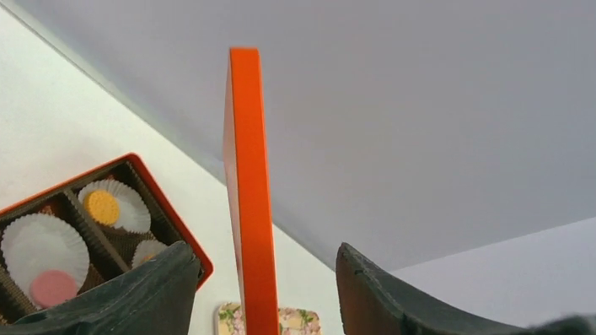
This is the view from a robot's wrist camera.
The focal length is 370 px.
As the wrist camera sees it, which direction, right or left, brings the gripper toward contact with the pink cookie at <52, 289>?
left
Which way should I push the paper cup at <134, 215> to get it farther from the orange lid at <244, 135>: left or right, from the camera's view?
left
If the image were mistakenly rotated 180 degrees, which side of centre would the pink cookie at <52, 289> land on, left or right?
right
If sunlight bounced off a mirror at the paper cup at <134, 215> and landed on the orange lid at <244, 135>, which way in the frame would the reflected light travel, right or left?
right
Would a line sliding down from the top of the photo reach the pink cookie at <52, 289> before the paper cup at <134, 215>?
no
